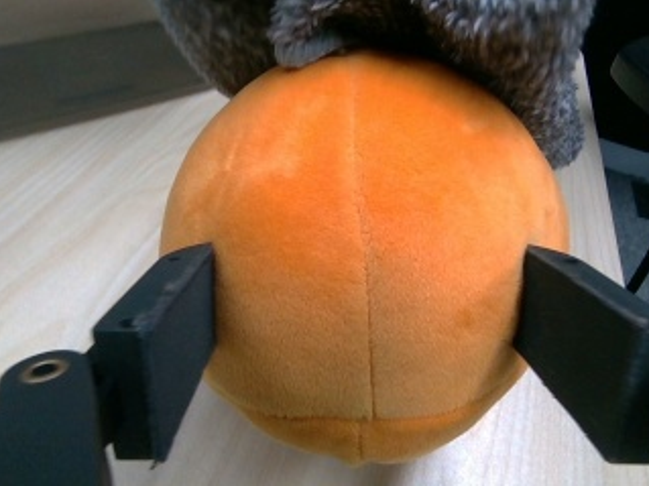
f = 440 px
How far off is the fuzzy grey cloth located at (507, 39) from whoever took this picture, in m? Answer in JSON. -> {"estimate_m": 0.094}
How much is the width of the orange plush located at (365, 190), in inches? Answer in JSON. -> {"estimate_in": 3.0}
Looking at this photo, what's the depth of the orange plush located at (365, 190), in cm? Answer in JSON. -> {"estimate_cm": 7.6}
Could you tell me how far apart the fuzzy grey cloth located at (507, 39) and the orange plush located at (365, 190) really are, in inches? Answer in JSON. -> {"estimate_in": 2.0}
